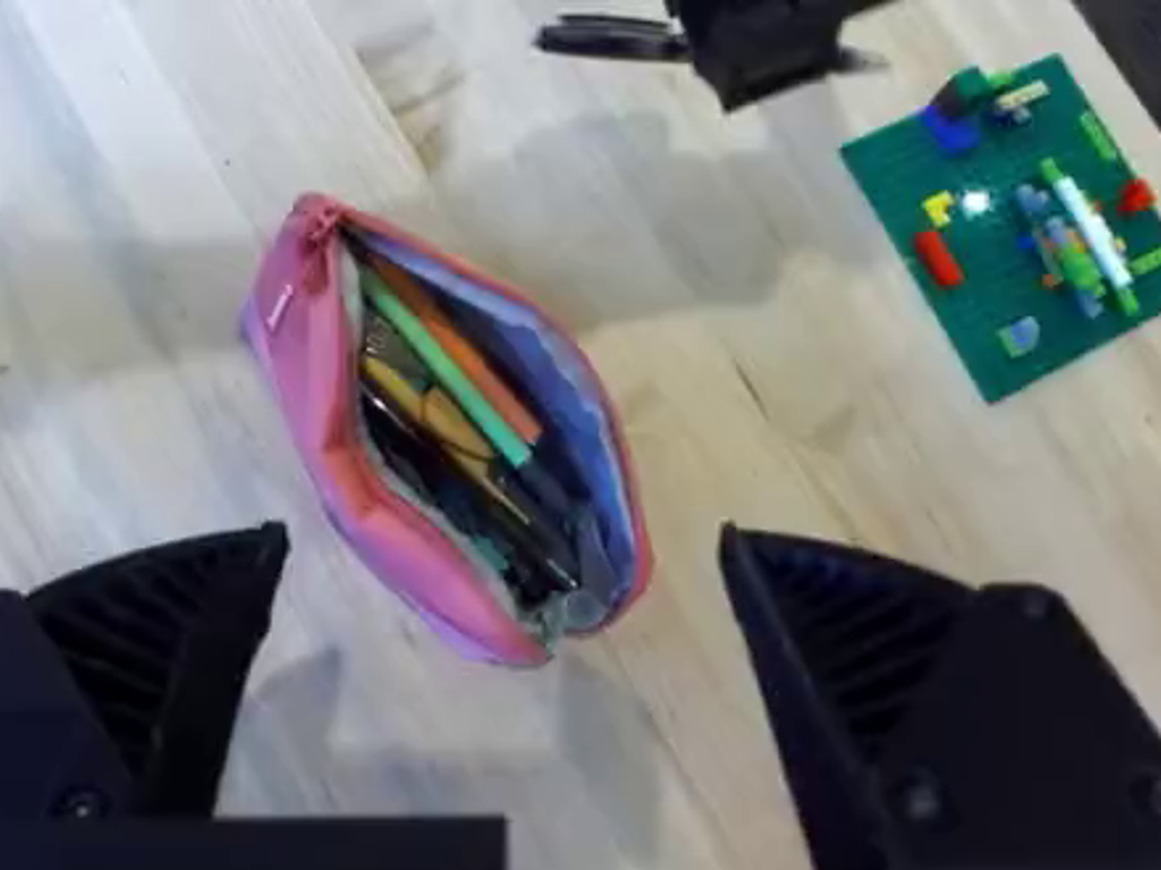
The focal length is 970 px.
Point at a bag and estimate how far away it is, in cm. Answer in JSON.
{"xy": [460, 452], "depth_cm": 42.2}
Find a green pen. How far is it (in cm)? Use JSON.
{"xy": [441, 370], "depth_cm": 41.5}
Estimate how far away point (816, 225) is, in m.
0.52
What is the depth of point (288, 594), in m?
0.43
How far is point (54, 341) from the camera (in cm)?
43.9
